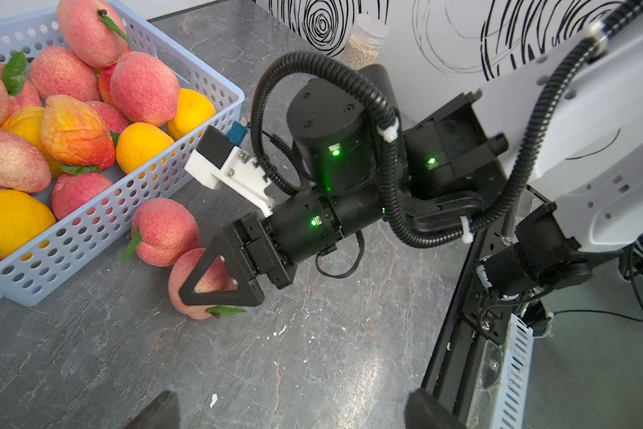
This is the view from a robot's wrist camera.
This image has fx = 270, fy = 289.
Query: To approach the pink-red peach at 165,223 from its side facing toward the gripper, should you come in from the right or left, in the camera's view?
Result: right
Query: Which half of the photo, right or left, would you crop off to get rid of the pink-red peach at 165,223?
Result: left
